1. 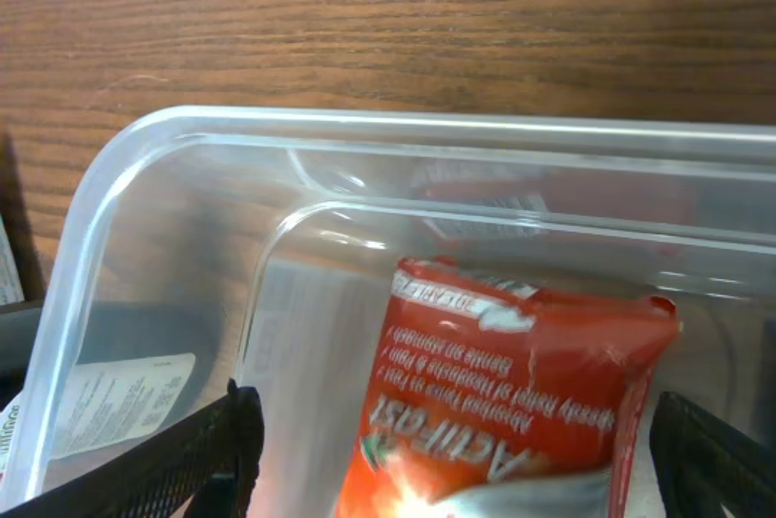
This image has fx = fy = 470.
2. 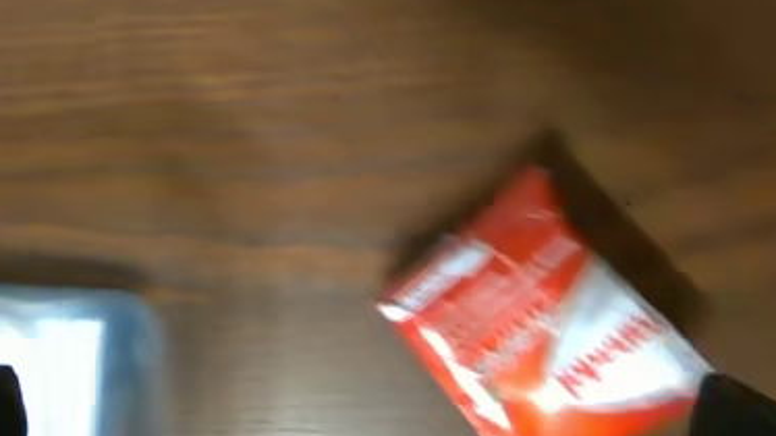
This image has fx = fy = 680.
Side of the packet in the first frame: right.
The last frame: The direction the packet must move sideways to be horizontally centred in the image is left.
